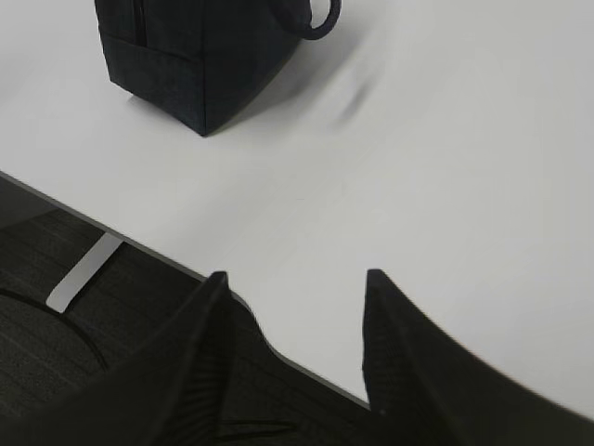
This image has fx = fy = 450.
Operator: how far away is point [403, 426] from the camera in this shot
Measure in centimeters. No need to be exact. Don't use digits.
Robot: Eight centimetres.
Operator: From the camera's point of view, is the lunch bag at pixel [200, 51] more than 70 centimetres away? Return a boolean.
Robot: False
Operator: Need depth of the pale leg bar at pixel [84, 271] from the camera. Measure in centimeters. No need to be exact. Don't use digits.
Robot: One hundred twenty-five centimetres.
Operator: Point [482, 56] — depth? Measure in centimeters. No need to be exact. Don't use digits.
Robot: Forty-nine centimetres.
Operator: How far is point [109, 251] from where the picture was taken? Measure in centimeters. No need to be exact. Don't use digits.
Robot: One hundred twenty-eight centimetres.
Operator: Out of point [17, 225] and point [400, 181], which one is the farther away?
Robot: Point [17, 225].
